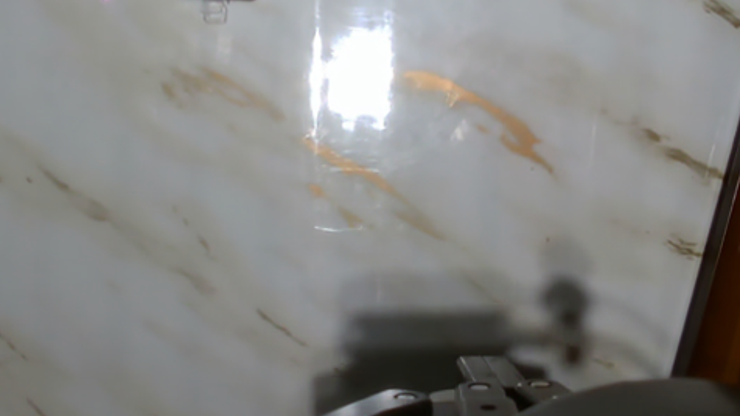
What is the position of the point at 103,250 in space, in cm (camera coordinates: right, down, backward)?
(-16.4, 2.6, -43.2)

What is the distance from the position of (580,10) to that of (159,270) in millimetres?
302

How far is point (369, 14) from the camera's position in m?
0.43

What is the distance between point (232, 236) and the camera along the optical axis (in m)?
0.43

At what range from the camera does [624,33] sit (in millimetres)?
429

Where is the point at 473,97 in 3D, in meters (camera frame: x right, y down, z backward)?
(0.063, -0.068, -0.431)

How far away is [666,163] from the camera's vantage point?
0.43m

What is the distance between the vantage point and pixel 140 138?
42.9 centimetres

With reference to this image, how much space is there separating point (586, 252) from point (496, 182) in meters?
0.07

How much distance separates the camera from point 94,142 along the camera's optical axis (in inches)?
16.91

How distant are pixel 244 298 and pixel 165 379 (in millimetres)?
71

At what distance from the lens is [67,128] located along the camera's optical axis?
429mm

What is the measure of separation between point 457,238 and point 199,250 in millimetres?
159

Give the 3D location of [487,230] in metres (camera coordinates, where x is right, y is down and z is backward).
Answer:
(0.073, 0.014, -0.434)

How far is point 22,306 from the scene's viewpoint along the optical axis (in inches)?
17.07

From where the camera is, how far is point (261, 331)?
0.43 meters

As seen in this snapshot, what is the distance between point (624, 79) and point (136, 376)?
351 millimetres

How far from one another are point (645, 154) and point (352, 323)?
20.8 centimetres
